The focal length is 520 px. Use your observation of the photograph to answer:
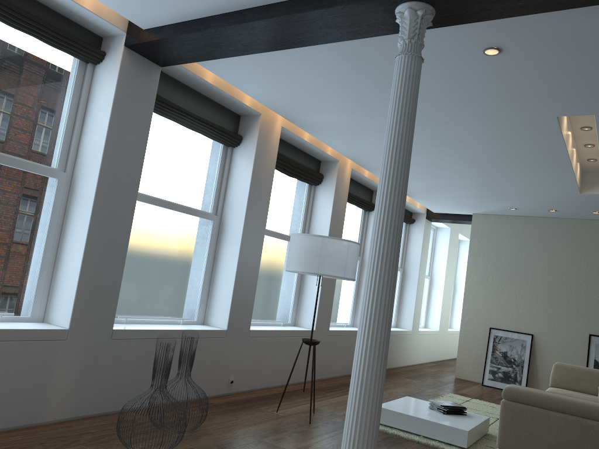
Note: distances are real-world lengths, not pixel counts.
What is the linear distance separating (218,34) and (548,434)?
379 cm

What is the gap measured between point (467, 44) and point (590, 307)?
21.4ft

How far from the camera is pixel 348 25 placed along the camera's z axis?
128 inches

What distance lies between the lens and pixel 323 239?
4813mm

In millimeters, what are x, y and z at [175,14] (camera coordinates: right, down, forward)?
(-879, -1484, 3670)

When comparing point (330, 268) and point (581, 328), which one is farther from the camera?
point (581, 328)

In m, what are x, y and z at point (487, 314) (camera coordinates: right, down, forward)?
(3.31, 1.59, 9.14)

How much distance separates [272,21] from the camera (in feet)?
11.0

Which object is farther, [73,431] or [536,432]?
[536,432]

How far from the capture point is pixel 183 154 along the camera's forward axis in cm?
520

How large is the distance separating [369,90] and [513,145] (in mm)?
1883

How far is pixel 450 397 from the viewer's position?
7.09 m

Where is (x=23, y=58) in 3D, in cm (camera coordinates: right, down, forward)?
(-202, -121, 379)

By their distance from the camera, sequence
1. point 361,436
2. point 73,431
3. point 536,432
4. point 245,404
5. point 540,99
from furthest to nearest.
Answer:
point 245,404
point 540,99
point 536,432
point 73,431
point 361,436

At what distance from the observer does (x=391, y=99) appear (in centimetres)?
292

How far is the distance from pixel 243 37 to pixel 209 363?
315 centimetres

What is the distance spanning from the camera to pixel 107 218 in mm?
4047

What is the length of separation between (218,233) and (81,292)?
1952 millimetres

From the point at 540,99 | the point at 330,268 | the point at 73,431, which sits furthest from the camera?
the point at 330,268

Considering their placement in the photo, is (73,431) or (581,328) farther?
(581,328)

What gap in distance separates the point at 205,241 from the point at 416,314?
6014 millimetres

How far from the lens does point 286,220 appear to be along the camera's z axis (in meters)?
6.83

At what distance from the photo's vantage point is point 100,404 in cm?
411
